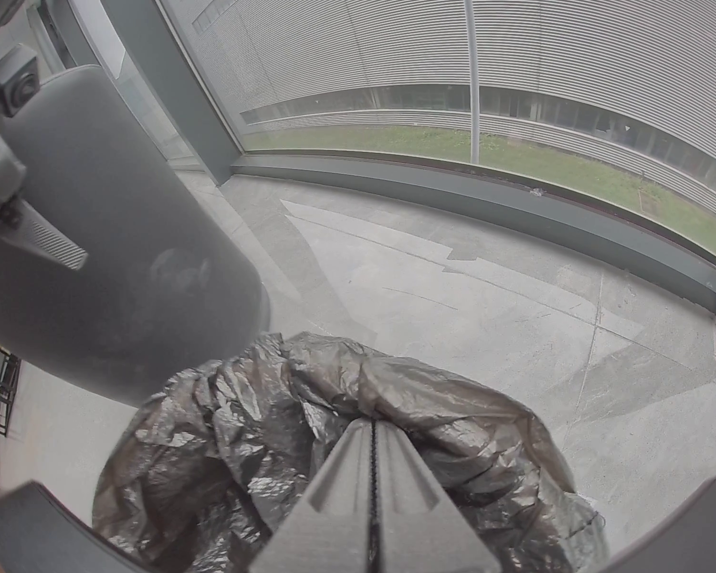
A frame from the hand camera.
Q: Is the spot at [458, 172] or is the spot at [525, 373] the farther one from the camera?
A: Of the two, the spot at [458, 172] and the spot at [525, 373], the farther is the spot at [458, 172].
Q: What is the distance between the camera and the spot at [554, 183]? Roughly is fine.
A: The spot at [554, 183] lies at roughly 13 inches from the camera.
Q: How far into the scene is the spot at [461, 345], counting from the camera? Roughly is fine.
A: The distance from the camera to the spot at [461, 345] comes out to 12 inches.
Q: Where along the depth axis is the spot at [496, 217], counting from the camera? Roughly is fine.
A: Looking through the camera, the spot at [496, 217] is about 15 inches away.
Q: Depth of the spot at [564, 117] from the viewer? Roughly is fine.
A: Relative to the camera, the spot at [564, 117] sits at a depth of 10 inches.
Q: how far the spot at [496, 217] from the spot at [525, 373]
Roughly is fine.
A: Measured point to point, the spot at [496, 217] and the spot at [525, 373] are 10 inches apart.
